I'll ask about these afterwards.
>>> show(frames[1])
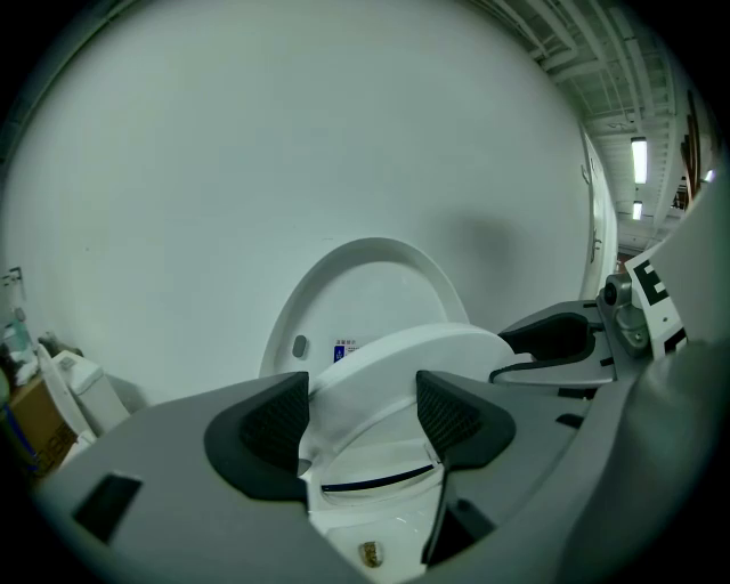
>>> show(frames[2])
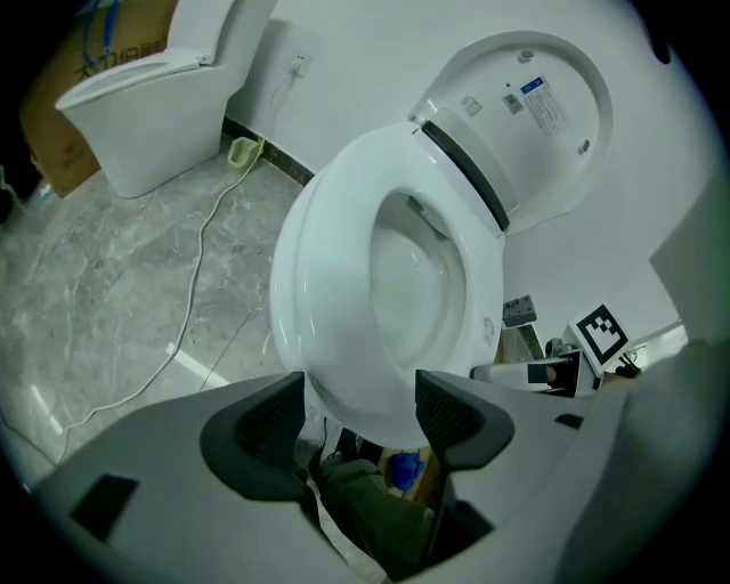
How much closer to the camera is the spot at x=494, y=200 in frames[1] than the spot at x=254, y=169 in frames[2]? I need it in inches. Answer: 8.9 in
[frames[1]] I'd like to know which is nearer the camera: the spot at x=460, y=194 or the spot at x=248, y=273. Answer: the spot at x=248, y=273
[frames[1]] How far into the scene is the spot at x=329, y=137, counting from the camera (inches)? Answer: 10.4 in
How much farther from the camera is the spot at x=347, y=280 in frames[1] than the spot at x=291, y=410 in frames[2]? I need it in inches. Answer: 9.3 in
